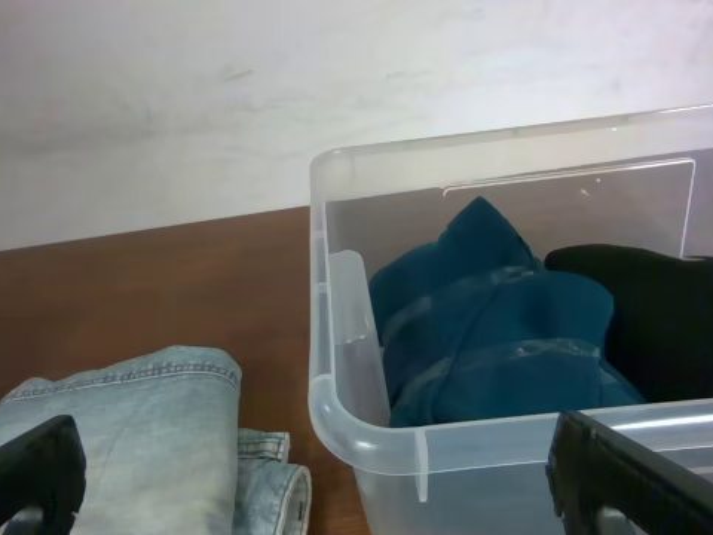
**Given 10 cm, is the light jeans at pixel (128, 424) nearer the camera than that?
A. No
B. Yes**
A

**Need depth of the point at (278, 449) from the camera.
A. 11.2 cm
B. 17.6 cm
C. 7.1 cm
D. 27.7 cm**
D

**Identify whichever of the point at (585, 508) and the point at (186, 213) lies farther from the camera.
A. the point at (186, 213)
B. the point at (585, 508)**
A

